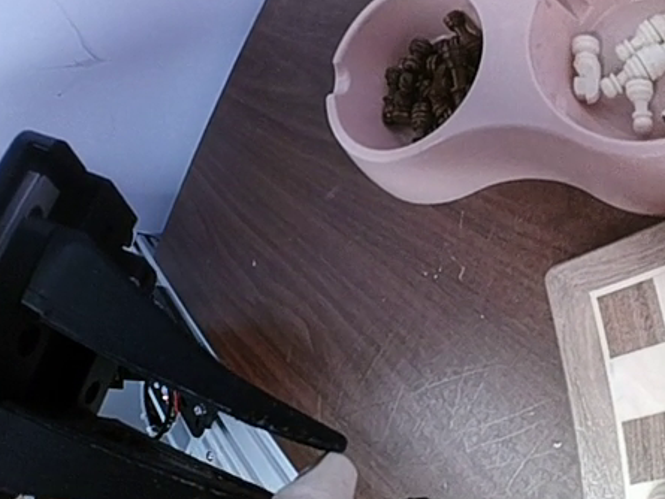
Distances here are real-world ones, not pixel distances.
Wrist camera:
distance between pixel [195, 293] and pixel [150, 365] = 453 millimetres
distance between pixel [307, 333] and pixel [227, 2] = 429 millimetres
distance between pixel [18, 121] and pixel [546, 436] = 614 millimetres
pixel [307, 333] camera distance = 399 millimetres
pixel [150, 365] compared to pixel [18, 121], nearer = pixel [150, 365]
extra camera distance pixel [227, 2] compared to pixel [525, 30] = 327 millimetres
